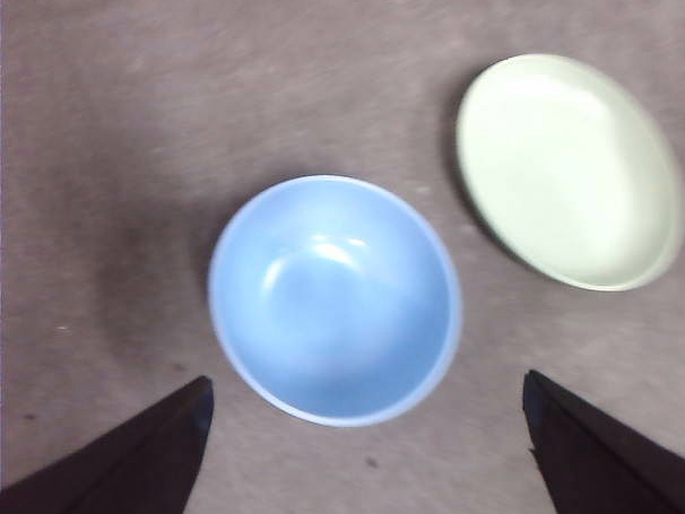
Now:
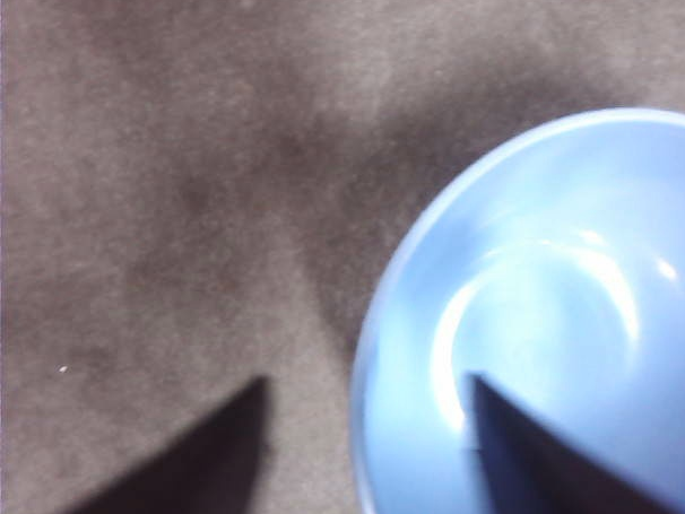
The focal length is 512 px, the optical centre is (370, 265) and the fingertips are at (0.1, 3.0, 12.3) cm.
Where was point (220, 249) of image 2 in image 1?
[147, 264]
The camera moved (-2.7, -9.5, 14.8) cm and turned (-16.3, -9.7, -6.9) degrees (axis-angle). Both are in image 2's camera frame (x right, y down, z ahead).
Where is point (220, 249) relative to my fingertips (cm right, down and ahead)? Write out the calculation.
Same point in image 1: (147, 264)
Lens distortion: small
Corrected for the turn = (147, 264) rotated by (16.3, 9.7, 6.9) degrees = (247, 97)
Shift in y = 97 - 249 = -152 px
Pixels from centre = 97 - 265 = -168 px
Depth = (focal length × move down - pixels from centre × move ahead) / shift = (512 × (-9.5) - (-168) × 14.8) / (-152) = (-4864 - (-2486.4)) / (-152) = -2377.6 / (-152) = 15.6 cm
Right of the camera = (x - centre x) × depth / focal length = (220 - 370) × 15.6 / 512 = -4.6 cm
Down from the camera = (y - centre y) × depth / focal length = (249 - 265) × 15.6 / 512 = -0.5 cm
Offset = (right, down, depth) - fingertips = (-4.6, -0.5, 15.6) - (0.1, 3.0, 12.3) = (-4.7, -3.5, 3.3) cm
Would the fingertips close on that exact spot? no
